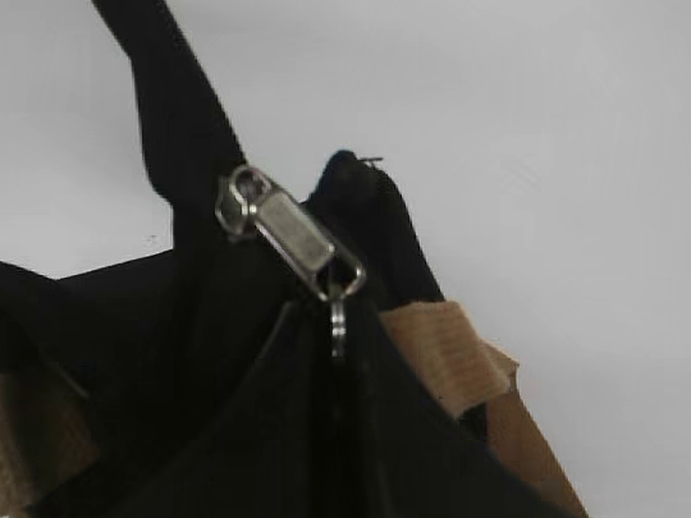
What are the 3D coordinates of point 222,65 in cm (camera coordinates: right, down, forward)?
(-6.6, -10.3, 33.0)

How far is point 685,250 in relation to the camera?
0.359 m

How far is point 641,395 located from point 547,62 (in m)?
0.196

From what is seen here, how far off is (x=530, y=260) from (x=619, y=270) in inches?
2.05

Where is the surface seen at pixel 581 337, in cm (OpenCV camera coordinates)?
(12.3, 4.0, 33.1)

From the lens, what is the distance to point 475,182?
343mm

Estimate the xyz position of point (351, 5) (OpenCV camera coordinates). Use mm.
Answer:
(3, -146, 357)

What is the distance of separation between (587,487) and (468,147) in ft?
0.598

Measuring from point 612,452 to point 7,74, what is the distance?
35.0 cm

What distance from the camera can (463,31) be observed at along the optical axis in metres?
0.368

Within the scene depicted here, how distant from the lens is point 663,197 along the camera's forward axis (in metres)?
0.365

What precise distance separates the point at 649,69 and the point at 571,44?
0.053 meters

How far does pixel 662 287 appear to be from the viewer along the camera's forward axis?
34.9 centimetres

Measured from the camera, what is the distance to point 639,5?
40.4cm

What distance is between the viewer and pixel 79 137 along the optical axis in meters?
0.303

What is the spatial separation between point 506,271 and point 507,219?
0.097 feet

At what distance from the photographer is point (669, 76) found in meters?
0.392

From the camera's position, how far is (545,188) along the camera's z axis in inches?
13.82

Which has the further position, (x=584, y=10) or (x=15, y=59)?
(x=584, y=10)

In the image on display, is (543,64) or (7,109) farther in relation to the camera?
(543,64)
